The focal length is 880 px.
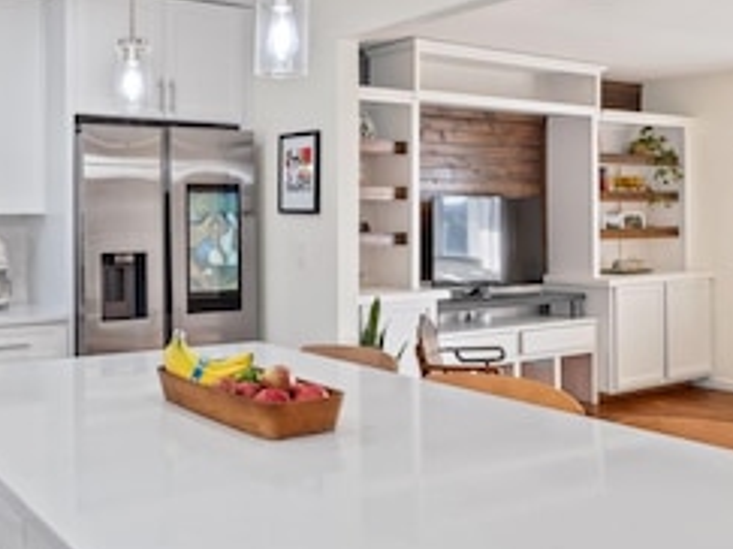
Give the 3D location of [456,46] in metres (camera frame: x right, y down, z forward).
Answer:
(0.50, -1.36, 5.31)

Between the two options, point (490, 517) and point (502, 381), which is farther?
point (502, 381)

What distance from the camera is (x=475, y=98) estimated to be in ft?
18.3

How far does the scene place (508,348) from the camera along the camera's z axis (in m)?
5.72

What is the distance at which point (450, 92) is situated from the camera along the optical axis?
5.79 m

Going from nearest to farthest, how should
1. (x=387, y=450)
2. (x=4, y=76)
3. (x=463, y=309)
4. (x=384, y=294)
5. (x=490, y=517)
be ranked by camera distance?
1. (x=490, y=517)
2. (x=387, y=450)
3. (x=4, y=76)
4. (x=384, y=294)
5. (x=463, y=309)

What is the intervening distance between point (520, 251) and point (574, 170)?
676 mm

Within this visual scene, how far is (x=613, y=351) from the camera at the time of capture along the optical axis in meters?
6.48

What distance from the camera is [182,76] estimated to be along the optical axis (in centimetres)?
403

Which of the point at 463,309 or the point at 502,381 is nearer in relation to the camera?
the point at 502,381

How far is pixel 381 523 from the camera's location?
1271 millimetres

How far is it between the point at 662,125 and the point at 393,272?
3.12 metres

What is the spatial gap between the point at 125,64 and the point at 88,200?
52.5 inches

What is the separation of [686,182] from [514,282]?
1.85m

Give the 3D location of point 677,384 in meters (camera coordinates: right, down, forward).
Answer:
(2.27, 0.79, 7.35)

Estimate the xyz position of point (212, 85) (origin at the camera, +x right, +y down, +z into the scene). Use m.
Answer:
(-0.75, -0.92, 4.15)

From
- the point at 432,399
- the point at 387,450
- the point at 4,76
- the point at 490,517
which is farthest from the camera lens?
the point at 4,76

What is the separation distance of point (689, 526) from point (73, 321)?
2931mm

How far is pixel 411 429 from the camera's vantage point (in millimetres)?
1818

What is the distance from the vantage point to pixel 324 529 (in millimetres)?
1230

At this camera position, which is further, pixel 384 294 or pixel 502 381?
pixel 384 294

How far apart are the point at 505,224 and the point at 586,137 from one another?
80cm

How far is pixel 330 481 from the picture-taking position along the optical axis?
1.45m
